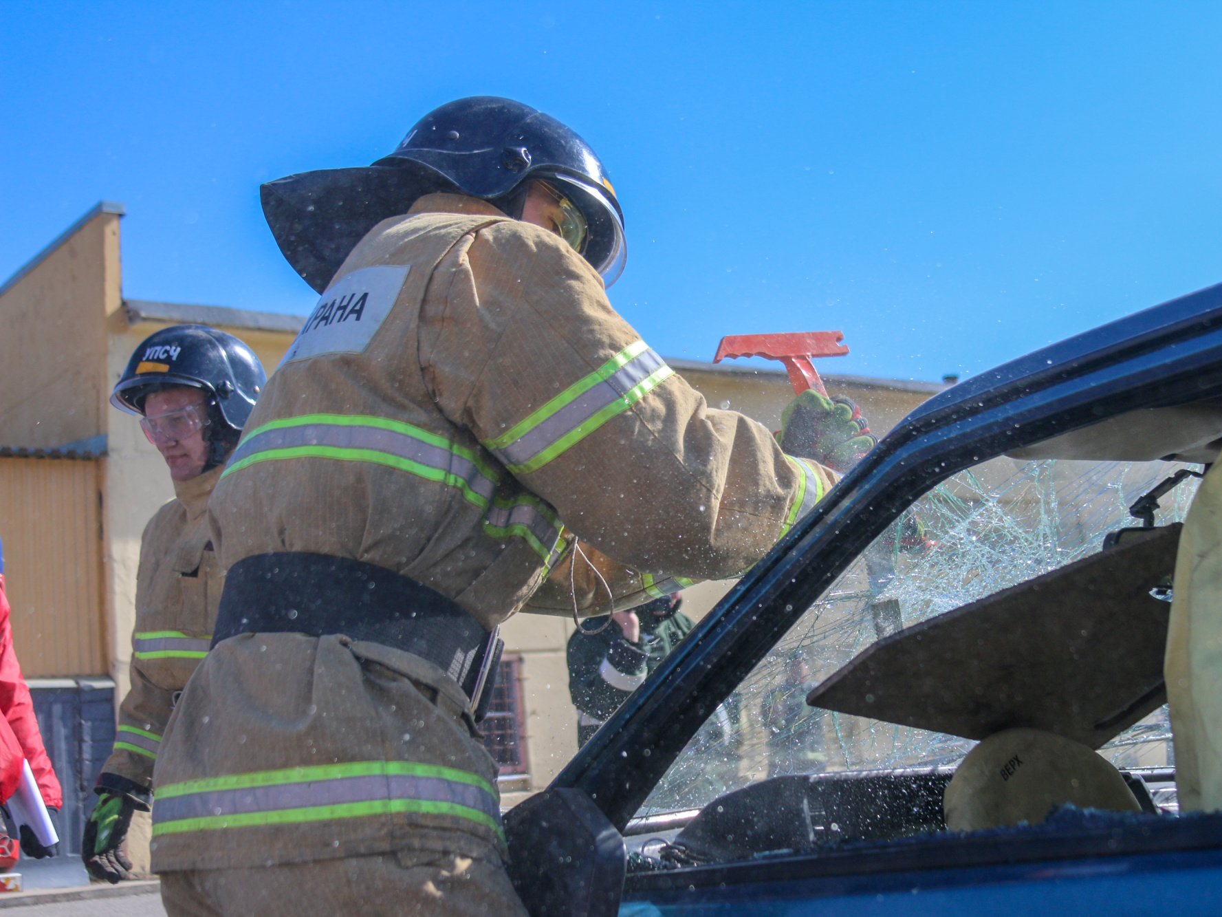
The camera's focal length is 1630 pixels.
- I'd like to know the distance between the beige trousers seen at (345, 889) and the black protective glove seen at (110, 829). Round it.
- 7ft
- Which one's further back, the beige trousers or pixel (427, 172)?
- Pixel (427, 172)
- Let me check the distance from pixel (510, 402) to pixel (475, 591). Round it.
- 1ft
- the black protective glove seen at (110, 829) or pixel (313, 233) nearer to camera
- Pixel (313, 233)
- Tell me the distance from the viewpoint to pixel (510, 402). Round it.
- 7ft
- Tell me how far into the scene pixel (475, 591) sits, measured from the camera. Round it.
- 8ft
